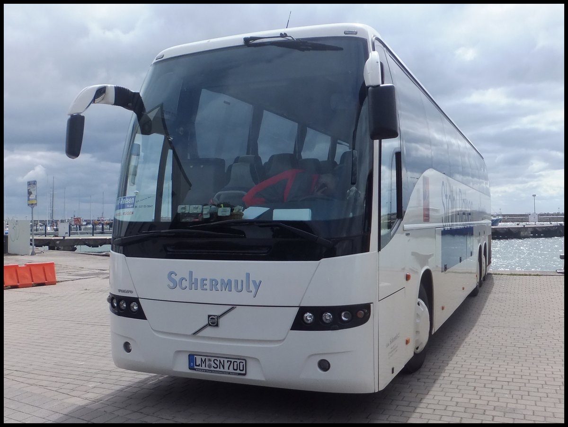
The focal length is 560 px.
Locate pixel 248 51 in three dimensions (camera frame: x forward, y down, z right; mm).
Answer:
(5215, -1501, -327)

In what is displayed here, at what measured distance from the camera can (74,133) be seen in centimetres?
525

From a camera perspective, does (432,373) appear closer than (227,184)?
No

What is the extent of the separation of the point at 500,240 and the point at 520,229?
6.37 meters

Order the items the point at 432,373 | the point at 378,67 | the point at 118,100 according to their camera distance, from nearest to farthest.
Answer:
1. the point at 378,67
2. the point at 118,100
3. the point at 432,373

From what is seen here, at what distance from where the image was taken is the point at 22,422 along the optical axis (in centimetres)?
496

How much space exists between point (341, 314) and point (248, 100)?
206cm

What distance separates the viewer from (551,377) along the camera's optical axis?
6.35 metres

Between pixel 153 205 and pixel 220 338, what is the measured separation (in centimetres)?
133

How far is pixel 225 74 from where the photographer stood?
521 centimetres

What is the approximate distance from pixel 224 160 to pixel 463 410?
10.3 feet

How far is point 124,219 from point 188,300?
1.04 meters

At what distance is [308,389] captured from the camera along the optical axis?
14.8 feet

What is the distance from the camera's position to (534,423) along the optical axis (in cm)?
475

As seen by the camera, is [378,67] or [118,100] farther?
[118,100]

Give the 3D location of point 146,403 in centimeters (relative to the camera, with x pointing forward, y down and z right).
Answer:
(542, 183, -133)

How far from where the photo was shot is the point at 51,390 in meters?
6.02

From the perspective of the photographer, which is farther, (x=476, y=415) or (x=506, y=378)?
(x=506, y=378)

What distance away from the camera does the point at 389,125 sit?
4.36 meters

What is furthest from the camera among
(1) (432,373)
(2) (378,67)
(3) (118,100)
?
(1) (432,373)

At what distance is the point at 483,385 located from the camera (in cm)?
600

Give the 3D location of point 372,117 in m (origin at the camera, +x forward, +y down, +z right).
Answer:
(4.42, -0.76, 0.69)

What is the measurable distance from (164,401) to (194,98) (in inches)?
115
